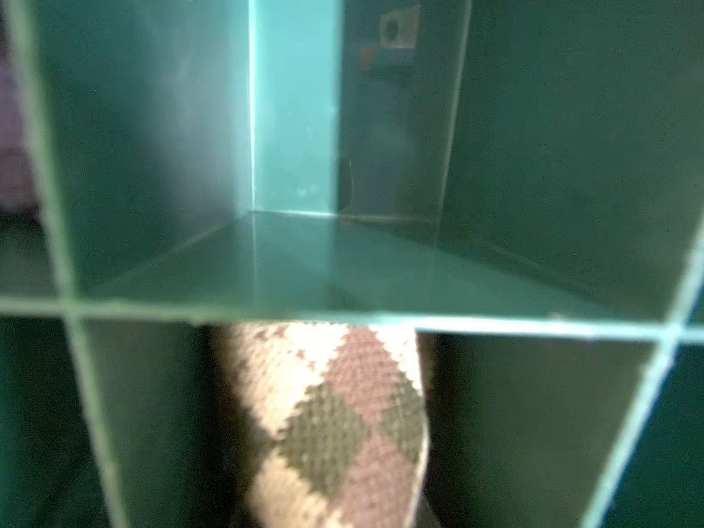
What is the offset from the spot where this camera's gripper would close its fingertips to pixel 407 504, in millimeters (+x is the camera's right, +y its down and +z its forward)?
(15, -5, -34)

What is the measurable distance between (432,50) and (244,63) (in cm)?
5.9

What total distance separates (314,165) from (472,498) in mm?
99

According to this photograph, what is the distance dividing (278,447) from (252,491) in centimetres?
1.1

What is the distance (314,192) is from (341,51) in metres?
0.04

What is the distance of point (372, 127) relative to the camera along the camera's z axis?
9.7 centimetres

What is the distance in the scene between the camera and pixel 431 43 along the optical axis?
0.09 meters

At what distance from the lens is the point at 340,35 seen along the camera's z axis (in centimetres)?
9.2

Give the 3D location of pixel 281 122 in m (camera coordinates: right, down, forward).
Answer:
(-0.023, -0.043, 0.095)

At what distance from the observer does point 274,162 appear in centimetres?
9.7

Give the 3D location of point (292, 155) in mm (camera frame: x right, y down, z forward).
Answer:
(-20, -33, 96)

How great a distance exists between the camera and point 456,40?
9.3cm

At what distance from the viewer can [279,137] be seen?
9.5cm

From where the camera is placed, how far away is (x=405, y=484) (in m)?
0.06

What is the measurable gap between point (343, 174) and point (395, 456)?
0.248 ft

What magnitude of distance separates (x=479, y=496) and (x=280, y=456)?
0.05m

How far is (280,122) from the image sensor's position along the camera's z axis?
95 mm

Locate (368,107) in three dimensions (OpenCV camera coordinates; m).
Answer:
(0.005, -0.048, 0.096)

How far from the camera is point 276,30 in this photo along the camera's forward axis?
0.09m
